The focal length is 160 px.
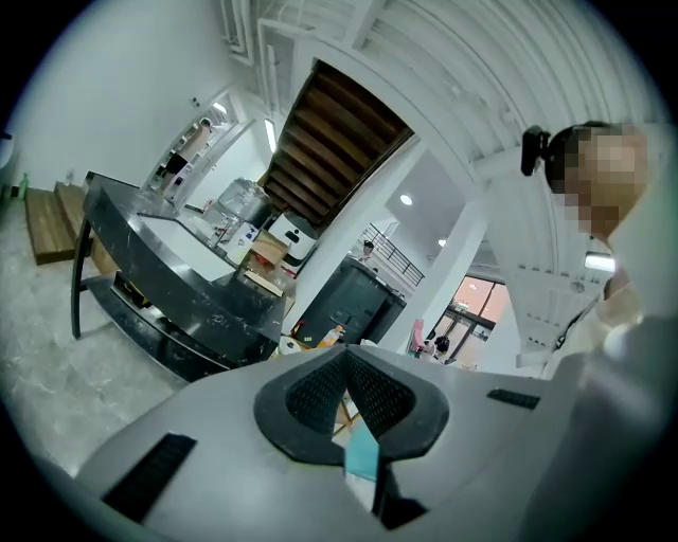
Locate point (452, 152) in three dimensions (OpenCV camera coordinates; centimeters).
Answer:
(103.0, -108.1, 111.7)

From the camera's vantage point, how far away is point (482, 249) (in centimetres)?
488.2

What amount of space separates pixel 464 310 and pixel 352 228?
7395 mm

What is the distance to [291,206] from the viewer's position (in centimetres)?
268.6

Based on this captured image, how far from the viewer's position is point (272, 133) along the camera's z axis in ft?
8.085

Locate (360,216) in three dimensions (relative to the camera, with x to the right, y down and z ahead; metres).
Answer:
(0.141, -0.399, 1.182)

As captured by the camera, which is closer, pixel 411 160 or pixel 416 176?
pixel 411 160

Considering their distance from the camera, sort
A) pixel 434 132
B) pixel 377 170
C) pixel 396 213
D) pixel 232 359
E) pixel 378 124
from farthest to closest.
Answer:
pixel 396 213
pixel 377 170
pixel 378 124
pixel 434 132
pixel 232 359

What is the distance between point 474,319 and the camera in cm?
530.6

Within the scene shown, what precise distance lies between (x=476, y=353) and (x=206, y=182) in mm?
9375

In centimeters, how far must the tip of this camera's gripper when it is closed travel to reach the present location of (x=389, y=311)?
178.9

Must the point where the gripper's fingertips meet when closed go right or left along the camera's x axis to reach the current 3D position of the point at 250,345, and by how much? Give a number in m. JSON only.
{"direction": "left", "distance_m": 0.279}

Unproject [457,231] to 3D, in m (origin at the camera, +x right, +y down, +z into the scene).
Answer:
(1.175, -0.383, 1.412)

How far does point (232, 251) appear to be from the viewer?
0.723 m

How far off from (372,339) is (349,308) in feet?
2.063

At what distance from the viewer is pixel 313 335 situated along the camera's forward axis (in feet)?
4.389

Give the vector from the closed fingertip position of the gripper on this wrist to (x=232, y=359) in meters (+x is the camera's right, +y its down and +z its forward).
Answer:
(-0.344, 0.226, 0.285)

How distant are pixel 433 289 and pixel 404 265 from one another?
20.541 ft

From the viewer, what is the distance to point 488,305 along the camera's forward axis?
200.78 inches

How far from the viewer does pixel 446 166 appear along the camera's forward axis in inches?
51.10

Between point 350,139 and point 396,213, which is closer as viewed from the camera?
point 350,139

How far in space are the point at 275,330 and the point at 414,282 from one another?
8.022 meters

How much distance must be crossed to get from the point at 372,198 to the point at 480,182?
3.871 ft

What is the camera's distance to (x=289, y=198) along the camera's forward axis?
8.553 feet

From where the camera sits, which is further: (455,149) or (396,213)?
(396,213)

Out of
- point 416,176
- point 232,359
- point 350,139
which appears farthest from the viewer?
point 416,176

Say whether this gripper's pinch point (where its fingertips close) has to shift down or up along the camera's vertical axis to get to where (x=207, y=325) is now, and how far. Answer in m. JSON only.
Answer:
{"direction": "down", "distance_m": 0.110}
